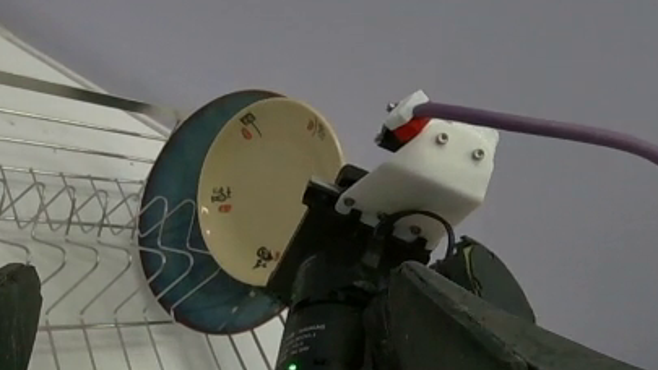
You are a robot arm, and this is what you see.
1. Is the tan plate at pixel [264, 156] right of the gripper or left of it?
Right.
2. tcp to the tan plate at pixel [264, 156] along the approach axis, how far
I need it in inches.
11 in.
